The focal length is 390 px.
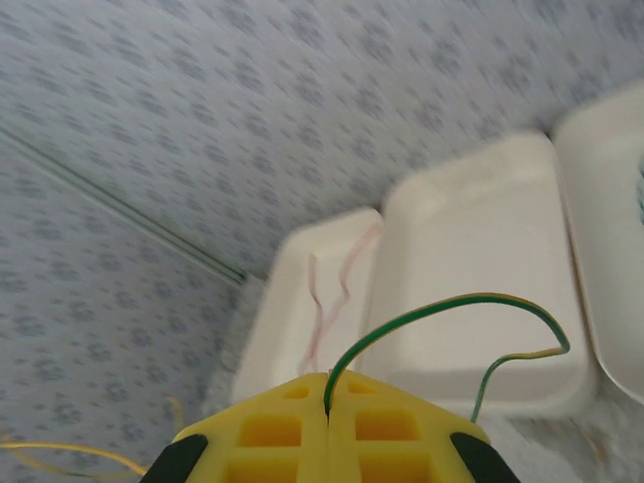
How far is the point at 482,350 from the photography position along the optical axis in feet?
1.589

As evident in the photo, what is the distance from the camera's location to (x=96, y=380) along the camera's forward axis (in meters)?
0.757

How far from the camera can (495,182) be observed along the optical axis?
0.599 meters

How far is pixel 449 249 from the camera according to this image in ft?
1.978

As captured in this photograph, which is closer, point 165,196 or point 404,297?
point 404,297

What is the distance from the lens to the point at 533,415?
0.396 m

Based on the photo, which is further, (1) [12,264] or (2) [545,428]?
(1) [12,264]

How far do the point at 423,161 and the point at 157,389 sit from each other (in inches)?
28.06

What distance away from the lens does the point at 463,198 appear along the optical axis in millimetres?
634

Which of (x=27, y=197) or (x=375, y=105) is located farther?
(x=27, y=197)

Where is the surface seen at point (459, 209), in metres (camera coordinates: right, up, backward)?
(0.219, 0.052, -0.633)

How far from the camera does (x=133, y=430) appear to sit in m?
0.782

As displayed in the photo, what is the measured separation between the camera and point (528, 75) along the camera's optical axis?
18.62 inches

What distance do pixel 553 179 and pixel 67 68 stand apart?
73.5 centimetres

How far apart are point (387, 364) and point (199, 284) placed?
594 millimetres

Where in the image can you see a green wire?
(443, 305)

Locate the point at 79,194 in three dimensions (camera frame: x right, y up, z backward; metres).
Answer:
(-0.514, 0.100, -0.822)

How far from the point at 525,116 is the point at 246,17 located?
38.2cm
